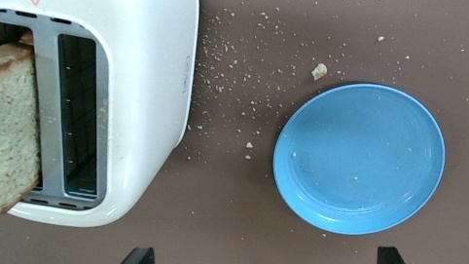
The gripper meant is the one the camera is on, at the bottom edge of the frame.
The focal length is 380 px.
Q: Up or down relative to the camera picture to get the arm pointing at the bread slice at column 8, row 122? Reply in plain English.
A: The gripper should go up.
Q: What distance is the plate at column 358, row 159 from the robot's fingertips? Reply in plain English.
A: Something like 303 mm.
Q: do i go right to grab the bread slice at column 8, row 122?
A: No.
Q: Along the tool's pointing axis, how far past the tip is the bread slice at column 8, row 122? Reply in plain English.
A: Approximately 84 mm.
